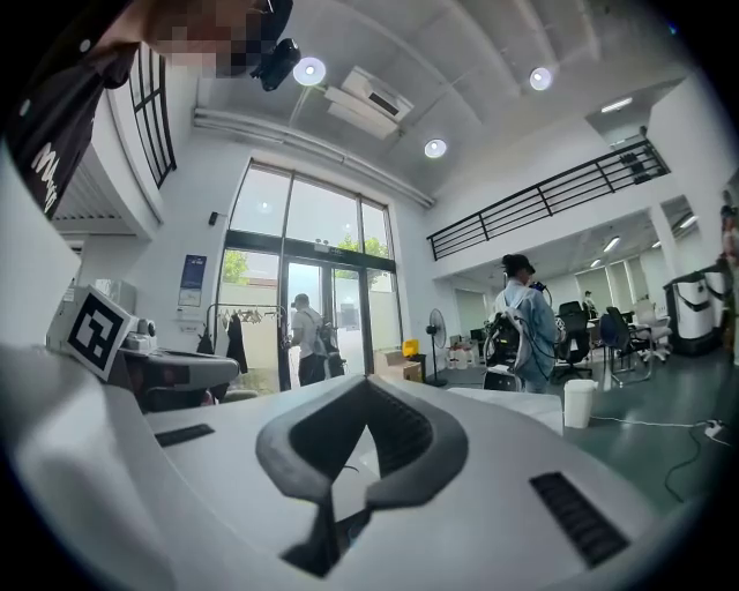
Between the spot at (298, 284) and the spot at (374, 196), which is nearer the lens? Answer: spot at (298, 284)
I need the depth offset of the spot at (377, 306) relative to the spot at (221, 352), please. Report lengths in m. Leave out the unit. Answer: 2.17
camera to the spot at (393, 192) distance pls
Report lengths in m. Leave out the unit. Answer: 4.27
